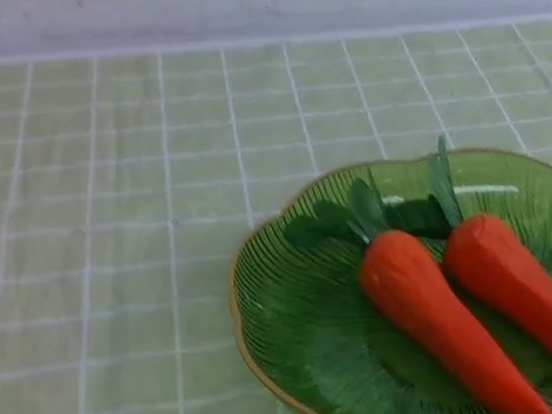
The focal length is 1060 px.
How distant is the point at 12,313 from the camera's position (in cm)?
59.5

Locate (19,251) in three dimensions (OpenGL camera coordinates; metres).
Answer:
(-0.147, -0.027, -0.642)

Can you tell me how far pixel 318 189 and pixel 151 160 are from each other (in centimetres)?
16.2

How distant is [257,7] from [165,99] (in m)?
0.122

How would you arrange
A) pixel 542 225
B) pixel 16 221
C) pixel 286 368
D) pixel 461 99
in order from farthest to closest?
pixel 461 99, pixel 16 221, pixel 542 225, pixel 286 368

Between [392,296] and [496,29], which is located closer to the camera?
[392,296]

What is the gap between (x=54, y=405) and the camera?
0.532 metres

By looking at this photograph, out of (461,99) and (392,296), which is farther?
(461,99)

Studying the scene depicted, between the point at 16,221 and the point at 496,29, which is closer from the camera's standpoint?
the point at 16,221

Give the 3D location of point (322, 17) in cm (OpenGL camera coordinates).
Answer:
(3.8, 15.1, -85.8)

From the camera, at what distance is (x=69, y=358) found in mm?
559

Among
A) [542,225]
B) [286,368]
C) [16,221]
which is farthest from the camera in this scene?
[16,221]

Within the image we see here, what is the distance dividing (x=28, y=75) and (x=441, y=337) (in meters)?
0.440

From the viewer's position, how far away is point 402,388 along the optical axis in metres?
0.516

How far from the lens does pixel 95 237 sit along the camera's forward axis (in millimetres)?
647

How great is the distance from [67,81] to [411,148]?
26.9cm

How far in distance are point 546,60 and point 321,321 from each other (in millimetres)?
349

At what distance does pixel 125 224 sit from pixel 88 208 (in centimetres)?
3.2

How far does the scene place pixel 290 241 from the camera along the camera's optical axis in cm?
58.2

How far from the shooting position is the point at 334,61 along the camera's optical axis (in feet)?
2.681

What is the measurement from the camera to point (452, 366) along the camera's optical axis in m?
0.503

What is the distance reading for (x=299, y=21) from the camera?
859 mm

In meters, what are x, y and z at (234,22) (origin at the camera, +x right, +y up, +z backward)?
(-0.031, 0.143, -0.855)
